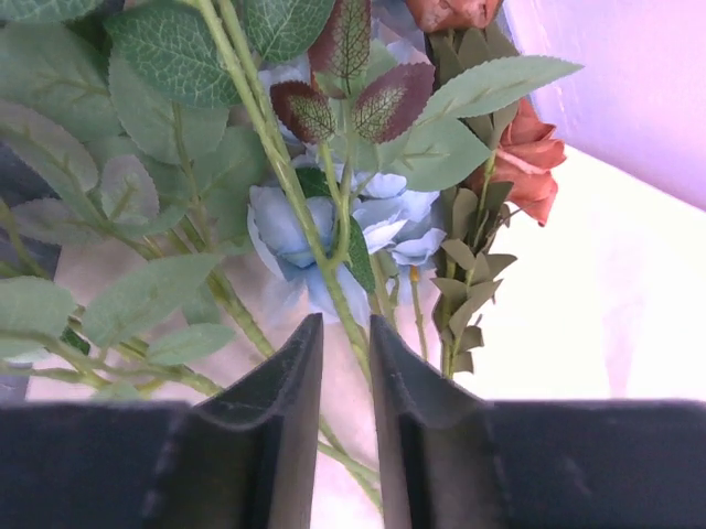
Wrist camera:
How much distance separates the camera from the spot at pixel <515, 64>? Around 130 millimetres
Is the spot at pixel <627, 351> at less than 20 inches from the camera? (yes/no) Yes
